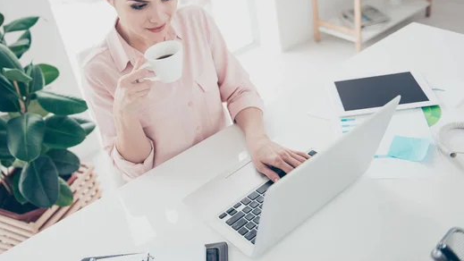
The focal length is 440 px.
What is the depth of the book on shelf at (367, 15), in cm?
309.6
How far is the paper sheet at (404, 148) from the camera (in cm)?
106.0
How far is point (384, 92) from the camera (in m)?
1.25
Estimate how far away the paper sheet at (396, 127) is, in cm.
113.8
